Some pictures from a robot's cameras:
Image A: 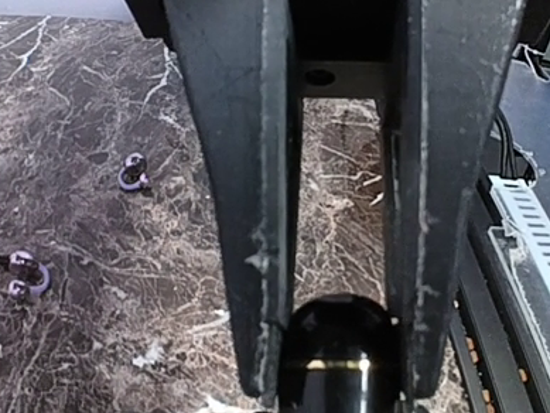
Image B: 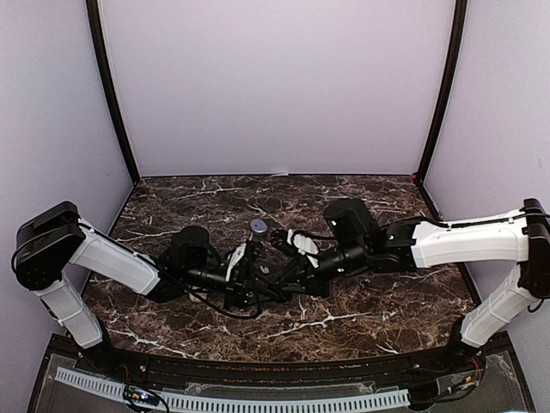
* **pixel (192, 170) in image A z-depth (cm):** 35.9
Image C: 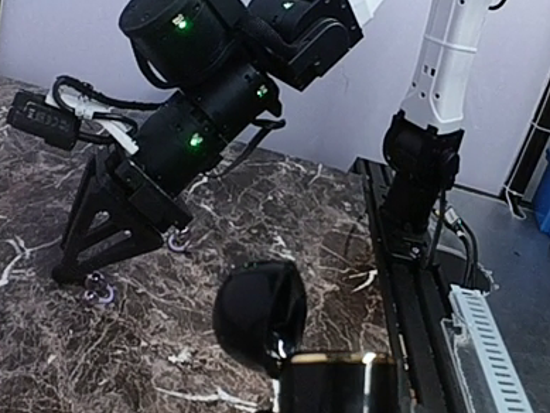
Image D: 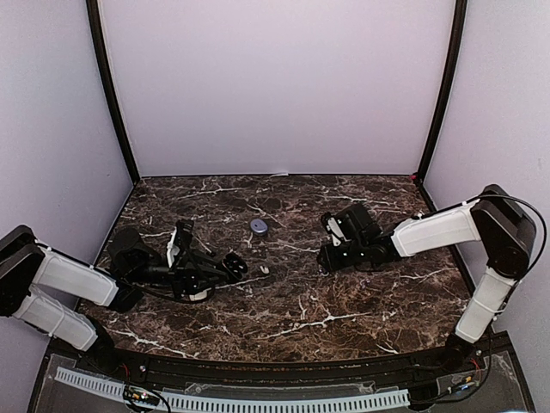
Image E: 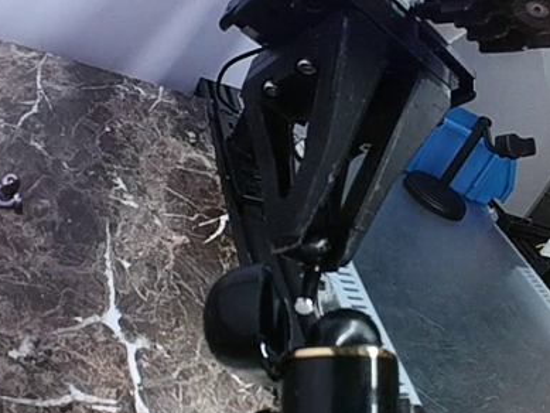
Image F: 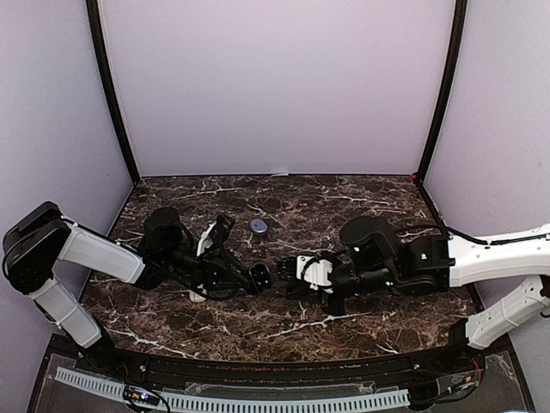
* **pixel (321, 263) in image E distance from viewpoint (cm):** 15.9
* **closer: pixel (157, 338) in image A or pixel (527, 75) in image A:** pixel (157, 338) in image A
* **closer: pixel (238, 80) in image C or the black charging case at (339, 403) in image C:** black charging case at (339, 403) in image C
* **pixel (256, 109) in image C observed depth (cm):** 34.6
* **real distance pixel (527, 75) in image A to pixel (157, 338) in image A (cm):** 61.9
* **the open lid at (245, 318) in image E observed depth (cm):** 8.3
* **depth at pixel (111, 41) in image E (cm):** 66.6
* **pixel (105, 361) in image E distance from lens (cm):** 28.7
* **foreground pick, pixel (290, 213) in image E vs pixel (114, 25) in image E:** pixel (290, 213) in image E
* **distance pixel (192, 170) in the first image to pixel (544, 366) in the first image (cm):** 27.8
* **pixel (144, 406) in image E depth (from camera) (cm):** 27.3
